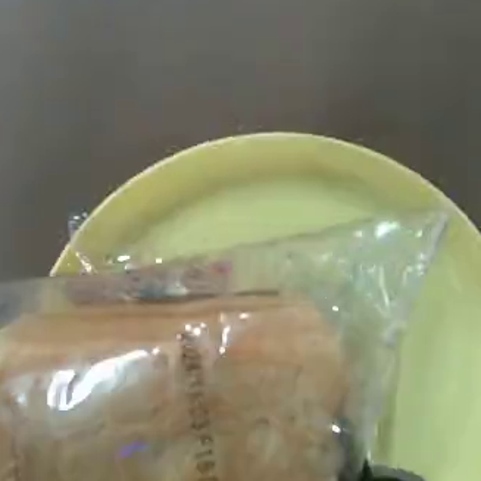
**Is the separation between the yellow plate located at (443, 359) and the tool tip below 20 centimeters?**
yes

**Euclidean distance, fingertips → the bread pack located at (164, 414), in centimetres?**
4.1 centimeters

